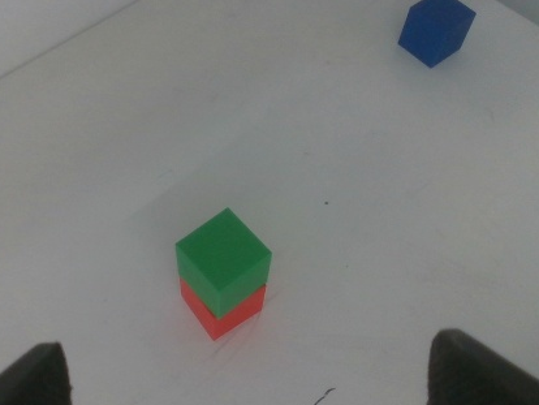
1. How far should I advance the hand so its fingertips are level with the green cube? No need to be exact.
approximately 280mm
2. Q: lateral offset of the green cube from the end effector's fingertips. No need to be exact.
left by 10mm
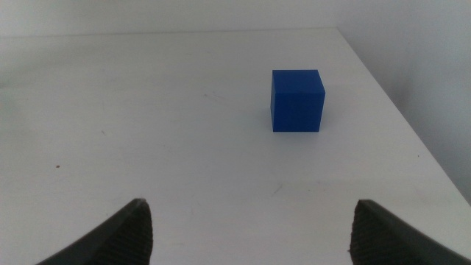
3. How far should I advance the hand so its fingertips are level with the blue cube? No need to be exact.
approximately 233mm
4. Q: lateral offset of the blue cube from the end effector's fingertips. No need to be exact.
right by 56mm
